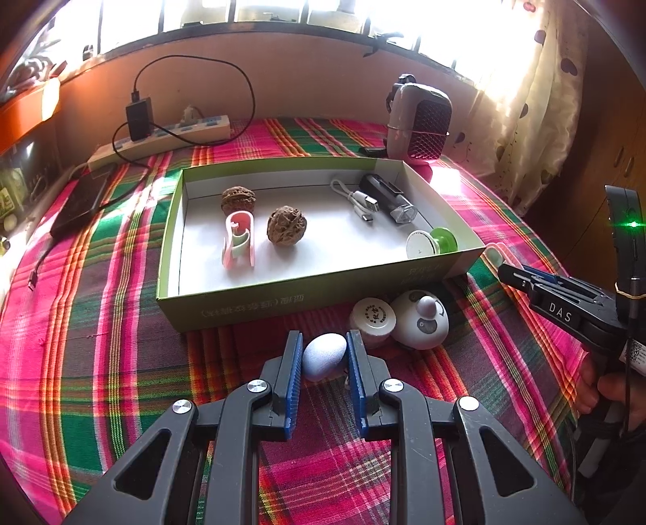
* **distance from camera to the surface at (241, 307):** 12.9 cm.
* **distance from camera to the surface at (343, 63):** 37.6 cm.
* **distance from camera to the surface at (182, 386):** 11.2 cm.
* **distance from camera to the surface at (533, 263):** 24.5 cm.
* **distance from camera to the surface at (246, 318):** 14.0 cm.
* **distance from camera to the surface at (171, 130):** 29.7 cm.
